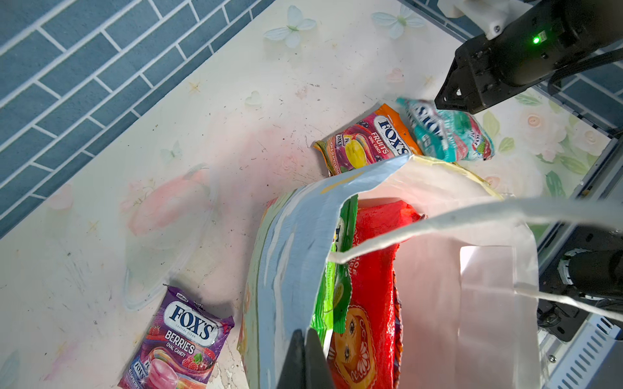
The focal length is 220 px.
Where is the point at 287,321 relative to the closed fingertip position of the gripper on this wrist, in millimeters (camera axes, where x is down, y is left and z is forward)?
(-4, 7, 1)

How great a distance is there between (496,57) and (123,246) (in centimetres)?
58.8

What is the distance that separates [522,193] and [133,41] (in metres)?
0.733

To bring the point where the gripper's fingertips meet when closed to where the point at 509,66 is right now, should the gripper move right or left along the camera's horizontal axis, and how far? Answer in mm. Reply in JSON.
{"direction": "right", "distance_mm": 188}

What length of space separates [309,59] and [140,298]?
1.774ft

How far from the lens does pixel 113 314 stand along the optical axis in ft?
1.231

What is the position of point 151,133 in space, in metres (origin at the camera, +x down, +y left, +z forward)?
(-0.145, 0.315, 0.448)

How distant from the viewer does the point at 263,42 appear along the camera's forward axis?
19.02 inches

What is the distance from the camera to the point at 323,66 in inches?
18.13

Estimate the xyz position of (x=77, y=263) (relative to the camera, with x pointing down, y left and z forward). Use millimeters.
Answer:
(93, 414, 397)

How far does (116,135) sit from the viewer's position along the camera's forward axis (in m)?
0.469

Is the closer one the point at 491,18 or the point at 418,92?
the point at 491,18

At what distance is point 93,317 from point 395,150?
0.582 metres

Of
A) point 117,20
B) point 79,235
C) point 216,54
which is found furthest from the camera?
point 216,54

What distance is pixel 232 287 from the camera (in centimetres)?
37.4

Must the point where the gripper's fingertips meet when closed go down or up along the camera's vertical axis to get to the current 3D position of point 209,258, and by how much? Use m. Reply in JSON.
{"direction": "down", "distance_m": 0.033}

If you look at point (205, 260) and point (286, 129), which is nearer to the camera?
point (205, 260)

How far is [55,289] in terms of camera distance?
0.389m

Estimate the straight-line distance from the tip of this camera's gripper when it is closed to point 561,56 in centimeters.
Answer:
26.9

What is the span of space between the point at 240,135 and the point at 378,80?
300mm

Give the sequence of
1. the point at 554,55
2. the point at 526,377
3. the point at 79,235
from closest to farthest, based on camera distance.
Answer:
the point at 554,55 → the point at 526,377 → the point at 79,235

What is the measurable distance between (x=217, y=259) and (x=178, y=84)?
1.208 feet

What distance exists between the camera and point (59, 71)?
13.71 inches

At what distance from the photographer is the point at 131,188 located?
0.425 meters

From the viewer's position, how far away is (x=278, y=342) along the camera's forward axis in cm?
9.9

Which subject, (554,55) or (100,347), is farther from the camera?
(100,347)

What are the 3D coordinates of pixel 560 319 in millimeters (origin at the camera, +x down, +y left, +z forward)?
(150, -375, 317)
